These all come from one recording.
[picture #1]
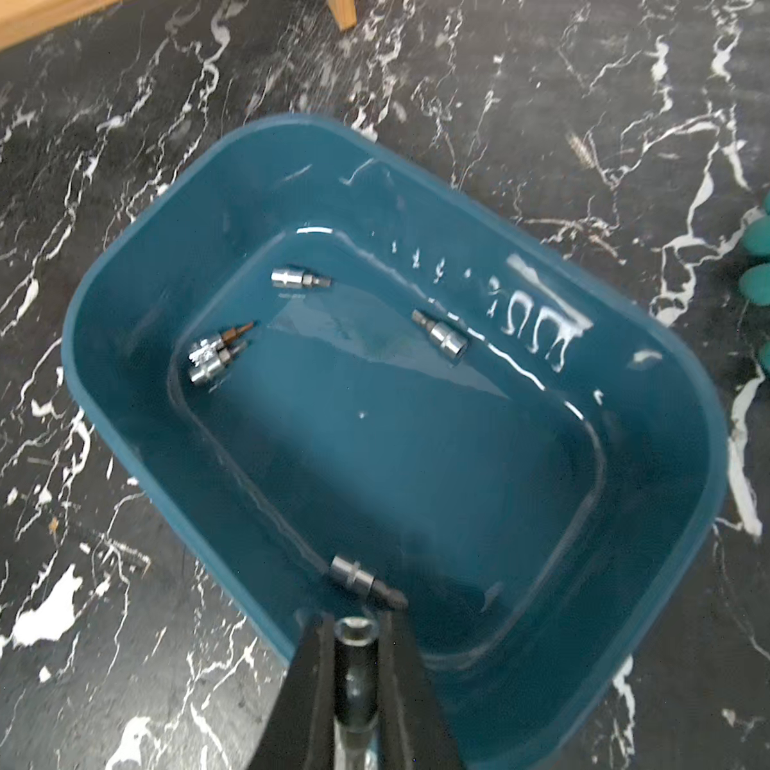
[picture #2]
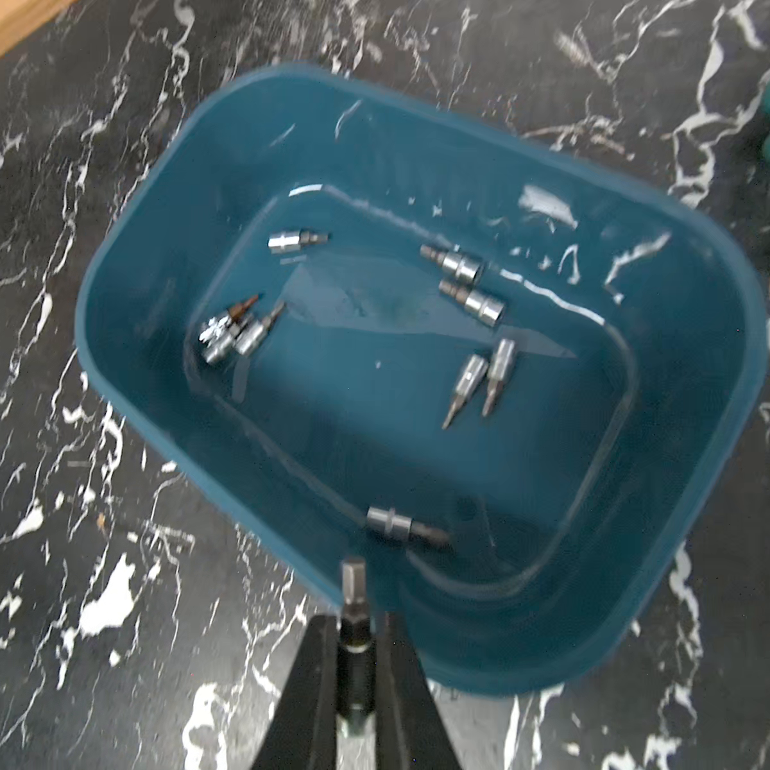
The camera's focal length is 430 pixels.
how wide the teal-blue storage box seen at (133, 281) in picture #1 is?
6.6 inches
